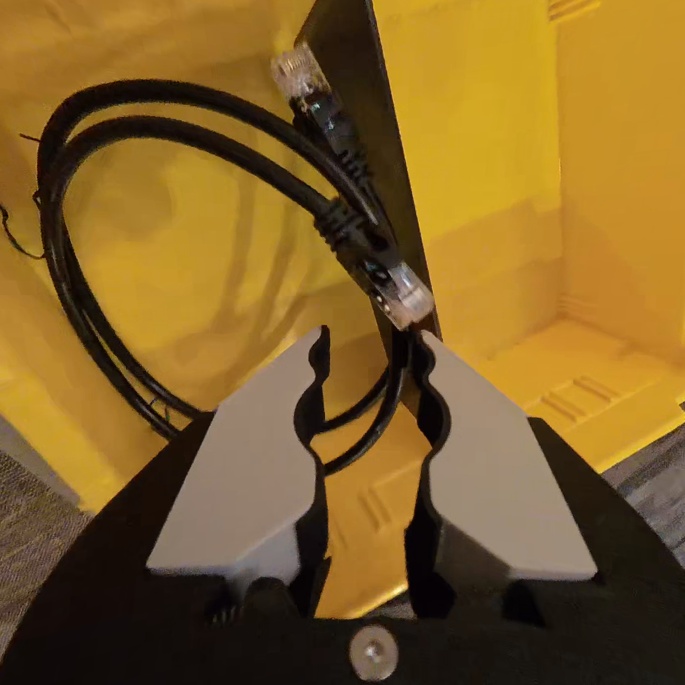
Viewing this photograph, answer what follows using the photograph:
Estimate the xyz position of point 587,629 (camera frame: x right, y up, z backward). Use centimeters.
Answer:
(3.4, -3.9, -5.1)

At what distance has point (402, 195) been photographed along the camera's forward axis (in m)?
0.137

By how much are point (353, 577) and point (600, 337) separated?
0.674 ft

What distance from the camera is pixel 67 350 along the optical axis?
0.533ft

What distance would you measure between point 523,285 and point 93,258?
9.16 inches

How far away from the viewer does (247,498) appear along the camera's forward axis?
73 mm

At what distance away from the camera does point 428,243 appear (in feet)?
0.745

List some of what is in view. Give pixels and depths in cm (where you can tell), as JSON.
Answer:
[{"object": "clear plug", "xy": [403, 292]}, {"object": "coiled black cord", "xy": [59, 224]}, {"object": "yellow bin", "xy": [622, 202], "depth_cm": 20.8}, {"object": "black divider", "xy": [359, 97], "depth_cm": 13.6}]

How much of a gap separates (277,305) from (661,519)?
2.581 meters

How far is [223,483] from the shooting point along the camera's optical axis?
0.076 meters

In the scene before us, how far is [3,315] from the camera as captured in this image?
0.137 m

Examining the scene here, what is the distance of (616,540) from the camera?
0.202 ft

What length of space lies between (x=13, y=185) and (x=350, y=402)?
0.569 feet

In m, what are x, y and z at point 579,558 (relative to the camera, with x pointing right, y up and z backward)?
(0.038, -0.034, -0.060)

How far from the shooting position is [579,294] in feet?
0.839

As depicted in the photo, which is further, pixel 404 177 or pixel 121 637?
pixel 404 177
